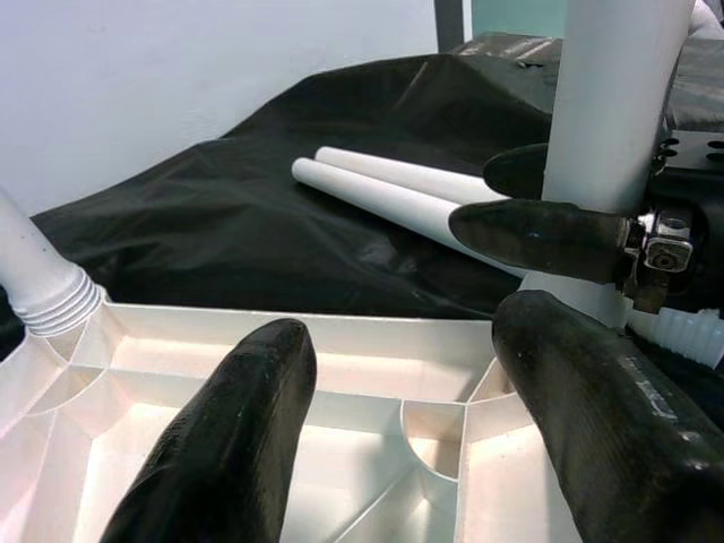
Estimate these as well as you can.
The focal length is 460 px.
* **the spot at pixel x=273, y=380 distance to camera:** 0.075 m
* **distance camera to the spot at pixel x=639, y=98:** 0.139 m
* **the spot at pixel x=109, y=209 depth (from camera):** 0.391 m
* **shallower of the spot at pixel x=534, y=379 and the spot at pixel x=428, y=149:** the spot at pixel x=534, y=379
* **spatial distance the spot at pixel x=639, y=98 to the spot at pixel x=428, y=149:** 0.289 m
